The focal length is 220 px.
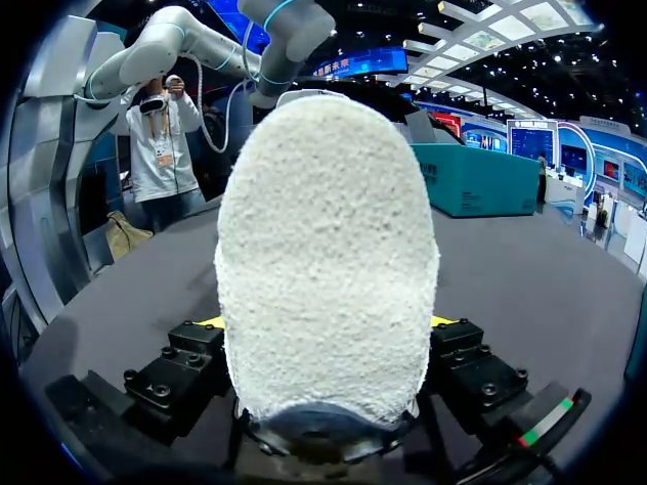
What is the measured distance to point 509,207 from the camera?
0.348 m

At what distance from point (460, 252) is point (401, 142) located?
248 mm

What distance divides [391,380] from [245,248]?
0.053 meters

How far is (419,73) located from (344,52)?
82.66 inches

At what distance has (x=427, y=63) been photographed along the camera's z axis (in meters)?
3.812

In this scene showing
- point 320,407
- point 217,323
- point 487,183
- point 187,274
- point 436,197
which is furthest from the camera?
point 436,197

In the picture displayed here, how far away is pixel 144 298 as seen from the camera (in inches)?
6.87

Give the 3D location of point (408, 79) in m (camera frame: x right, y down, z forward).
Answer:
(2.306, -4.379, 4.286)

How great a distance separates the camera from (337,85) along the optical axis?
82.62 inches

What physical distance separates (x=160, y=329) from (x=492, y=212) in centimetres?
56.3

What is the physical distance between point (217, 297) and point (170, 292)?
0.214 ft

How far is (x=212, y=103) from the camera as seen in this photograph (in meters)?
2.133

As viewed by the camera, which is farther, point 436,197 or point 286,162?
point 436,197

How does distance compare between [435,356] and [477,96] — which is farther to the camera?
[477,96]

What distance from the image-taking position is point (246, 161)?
2.05 inches

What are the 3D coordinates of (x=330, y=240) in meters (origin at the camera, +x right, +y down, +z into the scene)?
(0.002, 0.000, 0.051)

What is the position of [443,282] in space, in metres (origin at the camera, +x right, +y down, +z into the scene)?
(0.119, 0.041, 0.190)

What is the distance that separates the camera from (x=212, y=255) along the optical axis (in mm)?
272

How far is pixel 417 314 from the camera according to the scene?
0.052m

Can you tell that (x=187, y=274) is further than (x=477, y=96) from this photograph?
No

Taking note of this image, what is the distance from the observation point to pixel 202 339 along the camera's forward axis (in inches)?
2.71

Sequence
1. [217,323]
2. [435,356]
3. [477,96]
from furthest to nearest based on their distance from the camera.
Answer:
[477,96]
[217,323]
[435,356]

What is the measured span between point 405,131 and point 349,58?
365.4 centimetres
